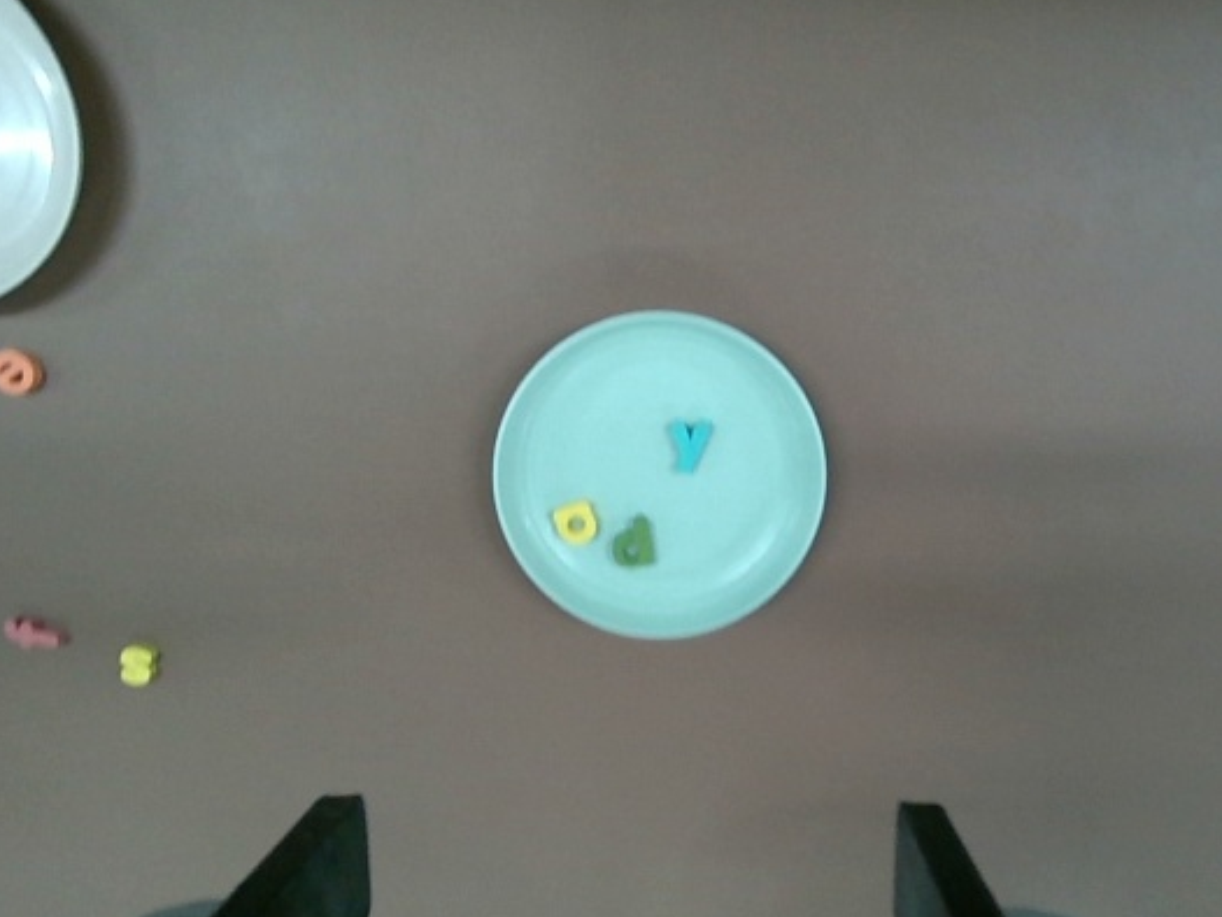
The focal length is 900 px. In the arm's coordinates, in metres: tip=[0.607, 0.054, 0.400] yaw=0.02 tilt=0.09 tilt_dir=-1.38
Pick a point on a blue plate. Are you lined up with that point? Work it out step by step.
Blue plate: at (659, 468)
Spot straight below the gripper: (665, 459)
Offset right in the picture ≈ -0.003 m
Offset up in the picture ≈ -0.007 m
Picture right, in the arm's axes = (cos(yaw), sin(yaw)) = (cos(0.02), sin(0.02)) = (1.000, 0.020)
Picture up, in the arm's axes = (-sin(yaw), cos(yaw)) = (-0.020, 1.000)
Move = offset right * picture right + offset up * picture up = -0.003 * (1.000, 0.020) + (-0.007) * (-0.020, 1.000) = (-0.003, -0.007) m
Goal = tip + move = (0.607, 0.054) + (-0.003, -0.007) = (0.604, 0.047) m
Length of the move = sqrt((-0.003)^2 + (-0.007)^2) = 0.008 m
Lined up (within 0.02 m)? 0.008 < 0.02, so yes
